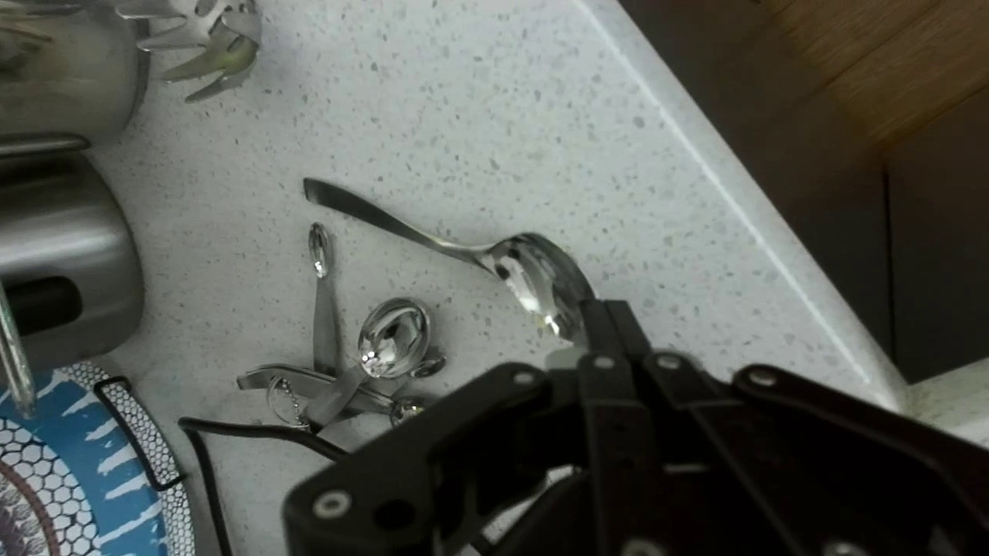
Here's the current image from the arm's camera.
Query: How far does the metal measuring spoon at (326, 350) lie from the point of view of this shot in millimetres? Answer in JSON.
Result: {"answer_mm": 283}
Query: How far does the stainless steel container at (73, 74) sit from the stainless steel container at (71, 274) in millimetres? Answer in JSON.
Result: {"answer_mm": 134}
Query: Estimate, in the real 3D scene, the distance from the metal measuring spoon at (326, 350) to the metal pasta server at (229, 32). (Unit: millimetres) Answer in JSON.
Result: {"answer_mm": 147}
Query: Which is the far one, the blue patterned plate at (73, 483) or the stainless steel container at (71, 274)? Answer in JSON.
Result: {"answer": "blue patterned plate"}
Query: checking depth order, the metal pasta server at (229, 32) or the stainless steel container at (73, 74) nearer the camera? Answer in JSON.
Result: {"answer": "metal pasta server"}
